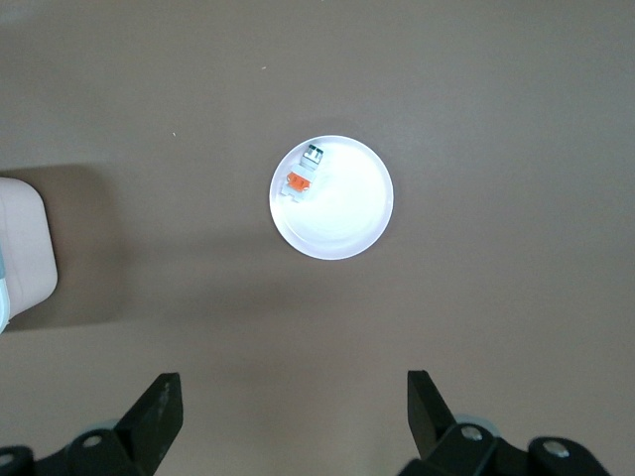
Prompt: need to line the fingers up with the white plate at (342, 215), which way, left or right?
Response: right

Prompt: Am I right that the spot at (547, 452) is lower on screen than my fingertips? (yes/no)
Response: Yes.

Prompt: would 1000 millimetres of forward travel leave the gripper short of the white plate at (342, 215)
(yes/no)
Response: No.

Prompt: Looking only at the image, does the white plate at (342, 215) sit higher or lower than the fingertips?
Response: Higher.

